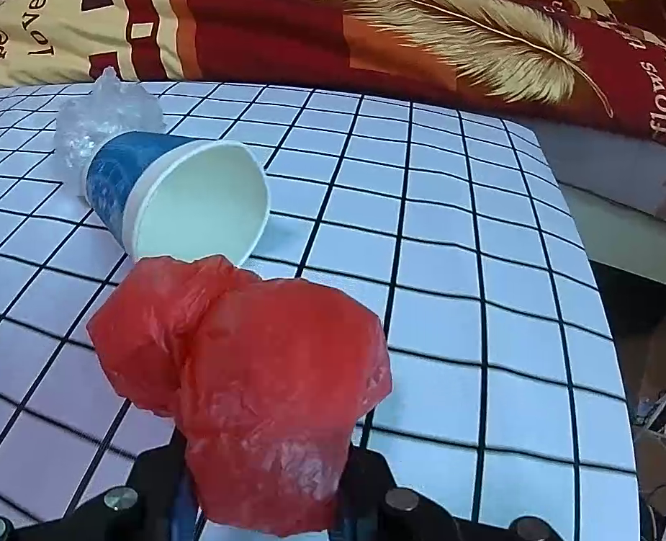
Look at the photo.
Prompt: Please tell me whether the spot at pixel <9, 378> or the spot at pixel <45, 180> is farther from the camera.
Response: spot at pixel <45, 180>

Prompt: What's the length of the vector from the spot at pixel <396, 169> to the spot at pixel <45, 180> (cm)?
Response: 25

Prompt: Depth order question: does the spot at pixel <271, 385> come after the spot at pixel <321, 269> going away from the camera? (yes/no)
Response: no

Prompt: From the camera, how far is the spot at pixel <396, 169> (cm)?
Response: 29

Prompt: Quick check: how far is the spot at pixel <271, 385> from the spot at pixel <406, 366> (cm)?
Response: 10

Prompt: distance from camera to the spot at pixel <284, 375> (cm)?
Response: 9

